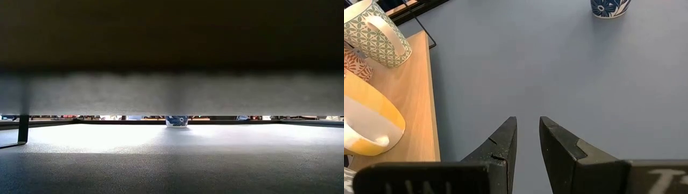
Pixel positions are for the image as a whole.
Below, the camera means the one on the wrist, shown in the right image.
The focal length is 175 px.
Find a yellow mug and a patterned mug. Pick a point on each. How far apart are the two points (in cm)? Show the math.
Yellow mug: at (368, 124), depth: about 20.2 cm
Patterned mug: at (376, 32), depth: about 31.1 cm
Difference in the image plane: about 16.6 cm
Depth difference = 31.1 - 20.2 = 10.9 cm
Straight-line distance = sqrt(difference in the image plane^2 + depth difference^2) = sqrt(16.6^2 + 10.9^2) = 19.9 cm
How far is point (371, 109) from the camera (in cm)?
20.0
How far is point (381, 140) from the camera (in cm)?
22.3
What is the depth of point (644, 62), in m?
0.260
